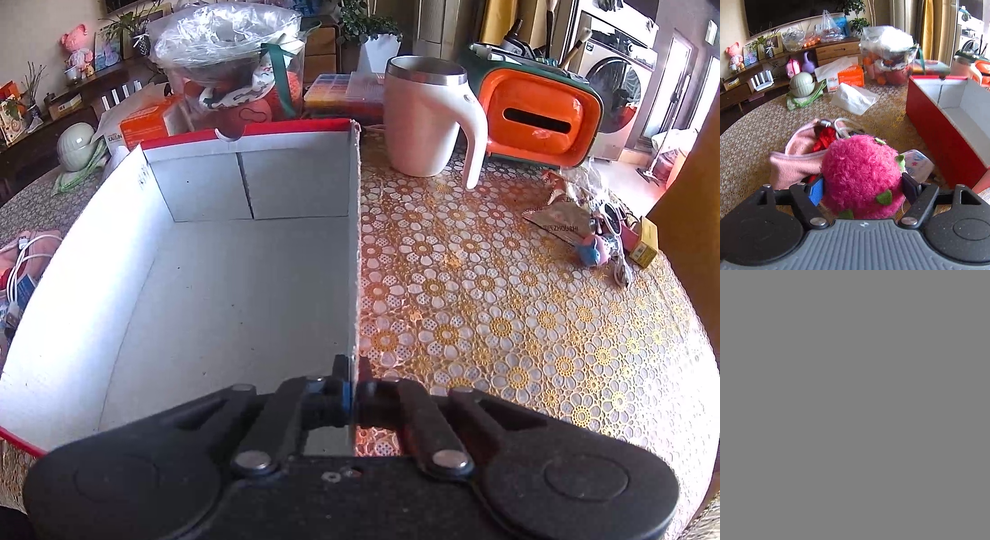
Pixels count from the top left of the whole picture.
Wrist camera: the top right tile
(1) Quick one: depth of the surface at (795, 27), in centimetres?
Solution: 141.2
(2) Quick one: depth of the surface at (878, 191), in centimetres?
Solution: 11.5
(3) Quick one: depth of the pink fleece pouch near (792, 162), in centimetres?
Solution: 25.1
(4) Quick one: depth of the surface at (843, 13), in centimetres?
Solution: 141.3
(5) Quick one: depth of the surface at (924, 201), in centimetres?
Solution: 7.2
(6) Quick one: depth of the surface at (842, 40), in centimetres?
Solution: 150.4
